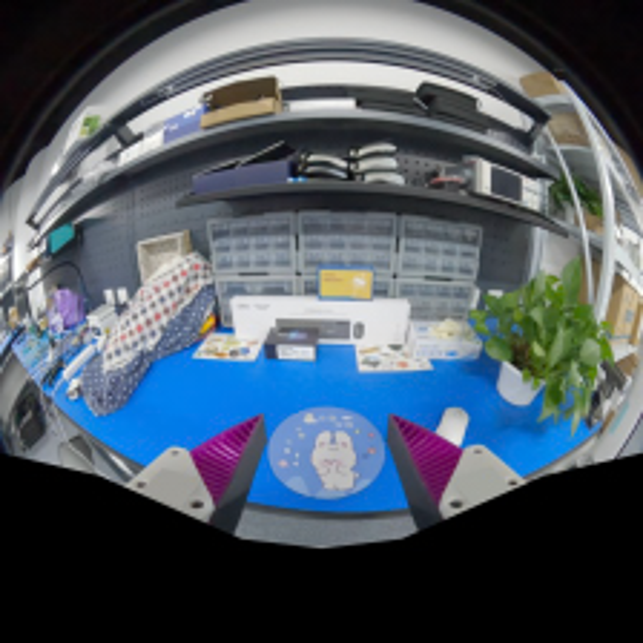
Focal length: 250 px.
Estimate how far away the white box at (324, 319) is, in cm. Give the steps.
Actual span ≈ 52.1 cm
Opposite edges: (233, 317), (405, 322)
Span in pixels = √((405 - 233)² + (322 - 317)²) = 172 px
Distance = focal length × actual span / span in pixels = 250 × 52.1 / 172 = 75.7 cm
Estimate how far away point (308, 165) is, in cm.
56.8
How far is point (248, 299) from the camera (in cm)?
72.8
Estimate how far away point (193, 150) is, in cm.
68.6
